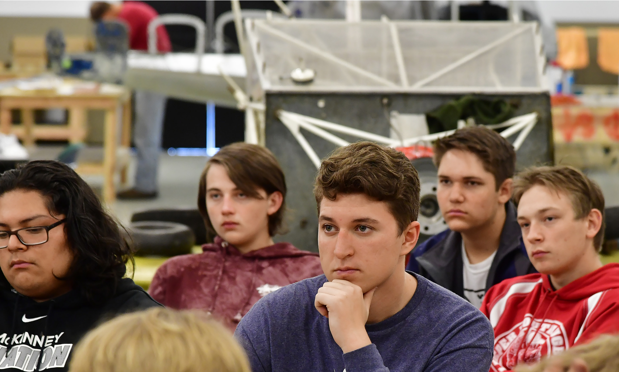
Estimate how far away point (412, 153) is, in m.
6.28
